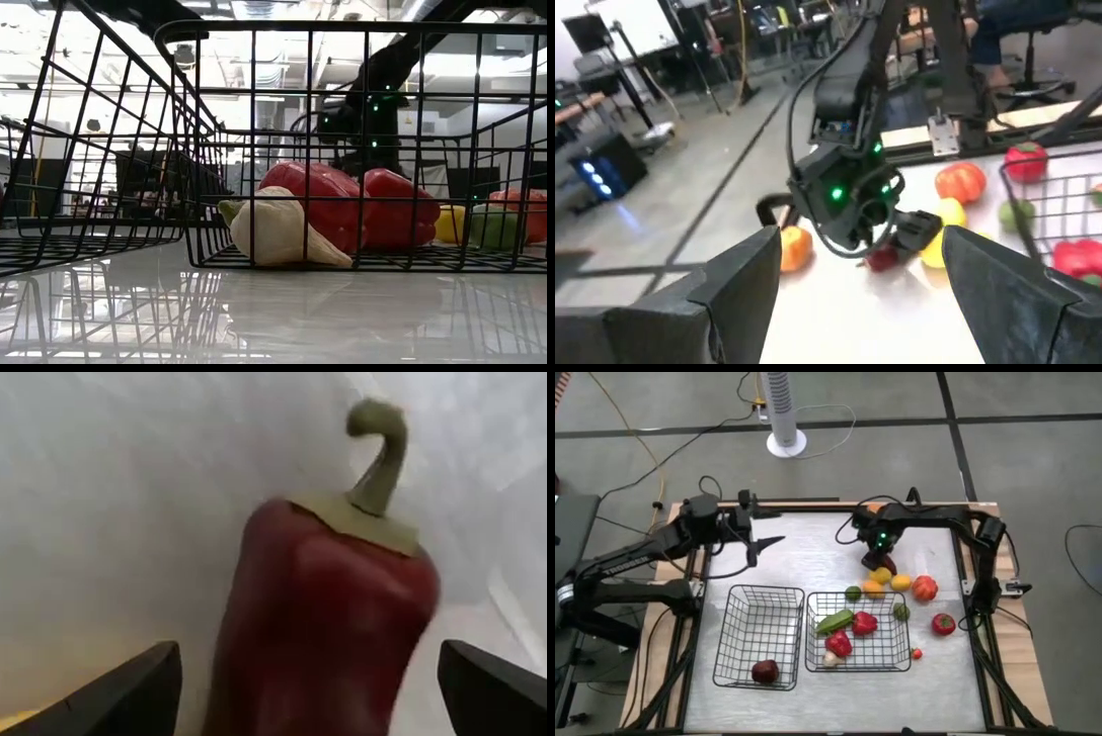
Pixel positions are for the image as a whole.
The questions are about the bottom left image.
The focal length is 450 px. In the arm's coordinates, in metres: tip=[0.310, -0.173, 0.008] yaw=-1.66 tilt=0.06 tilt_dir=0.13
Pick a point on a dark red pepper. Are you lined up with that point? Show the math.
Dark red pepper: at (326, 653)
Where the gripper would land: (311, 663)
Error right in the image ~ 0.001 m
Error up in the image ~ 0.015 m
Image right, in the arm's axes = (cos(yaw), sin(yaw)) = (cos(-1.66), sin(-1.66)) = (-0.089, -0.996)
Image up, in the arm's axes = (-sin(yaw), cos(yaw)) = (0.996, -0.089)
Move = error right * image right + error up * image up = 0.001 * (-0.089, -0.996) + 0.015 * (0.996, -0.089) = (0.015, -0.002) m
New position = tip + move = (0.310, -0.173) + (0.015, -0.002) = (0.325, -0.175) m
Distance to move = sqrt(0.015**2 + (-0.002)**2) = 0.015 m
Lined up (within 0.02 m)? 0.015 < 0.02, so yes
